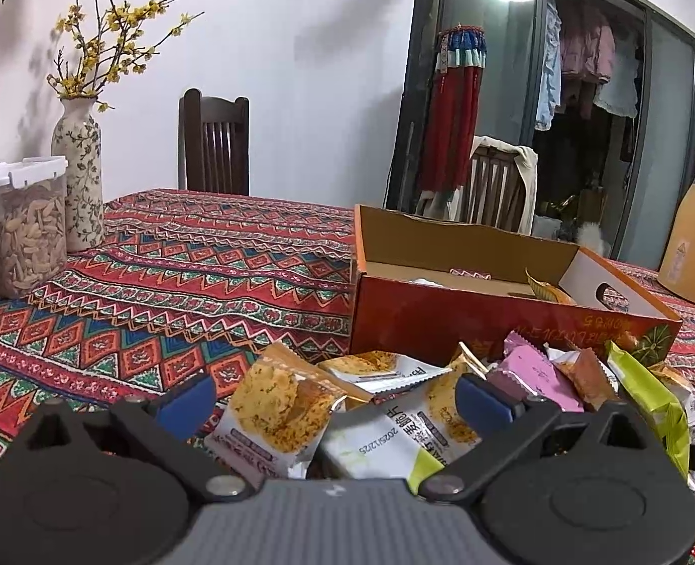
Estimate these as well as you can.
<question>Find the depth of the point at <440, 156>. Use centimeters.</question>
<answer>Approximately 153.0 cm.</answer>
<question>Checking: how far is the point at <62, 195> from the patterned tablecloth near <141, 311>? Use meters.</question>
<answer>Somewhere around 0.172 m.</answer>
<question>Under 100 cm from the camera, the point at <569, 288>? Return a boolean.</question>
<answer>True</answer>
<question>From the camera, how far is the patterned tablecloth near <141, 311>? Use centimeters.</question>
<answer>The depth is 29.1 cm.</answer>
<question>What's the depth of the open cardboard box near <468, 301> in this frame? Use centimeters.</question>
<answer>24.6 cm from the camera.</answer>
